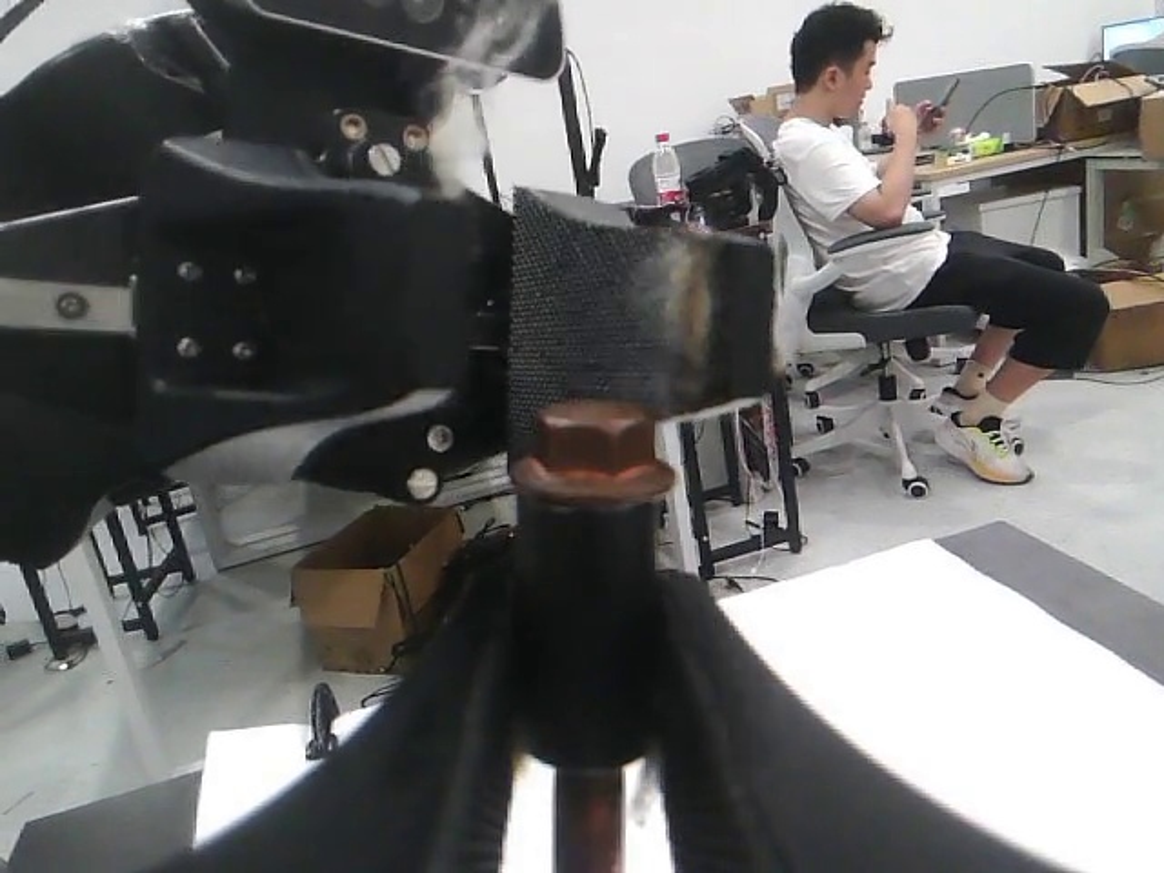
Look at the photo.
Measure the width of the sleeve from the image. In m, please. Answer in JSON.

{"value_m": 0.18}

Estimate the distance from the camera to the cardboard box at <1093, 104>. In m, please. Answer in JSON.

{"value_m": 3.06}

